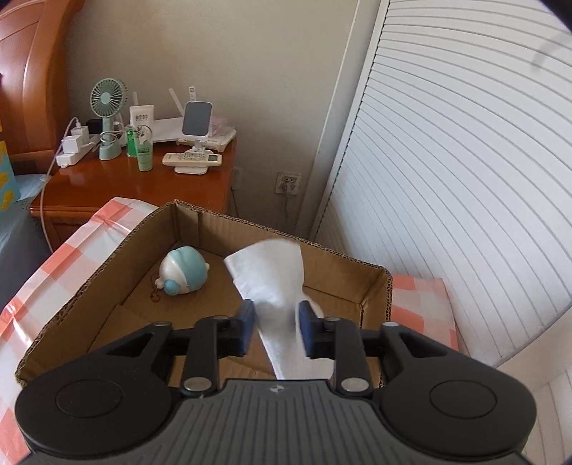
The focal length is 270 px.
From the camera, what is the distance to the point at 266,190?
3.049ft

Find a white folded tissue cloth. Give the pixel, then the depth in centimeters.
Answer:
[275,279], 15.4 centimeters

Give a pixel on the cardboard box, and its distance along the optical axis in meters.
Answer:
(107,282), 0.204 meters

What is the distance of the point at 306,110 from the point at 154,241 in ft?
2.13

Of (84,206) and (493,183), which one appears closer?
(493,183)

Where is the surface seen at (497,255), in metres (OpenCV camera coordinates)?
(0.276, 0.014, 0.255)

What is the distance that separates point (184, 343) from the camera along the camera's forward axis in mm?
90

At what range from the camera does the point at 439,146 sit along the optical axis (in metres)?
0.37

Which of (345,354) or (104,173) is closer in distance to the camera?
(345,354)

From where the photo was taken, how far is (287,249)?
166mm

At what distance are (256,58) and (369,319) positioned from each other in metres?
0.70

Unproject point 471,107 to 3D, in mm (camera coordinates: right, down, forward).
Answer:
(286, -206, 282)

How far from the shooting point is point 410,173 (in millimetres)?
453

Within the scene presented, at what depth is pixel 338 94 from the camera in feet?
2.23

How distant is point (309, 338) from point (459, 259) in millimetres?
334

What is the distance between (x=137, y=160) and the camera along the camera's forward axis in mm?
554

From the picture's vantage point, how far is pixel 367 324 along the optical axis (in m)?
0.25

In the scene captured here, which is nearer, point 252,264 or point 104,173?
point 252,264

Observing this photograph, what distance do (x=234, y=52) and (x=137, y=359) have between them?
76.7 cm
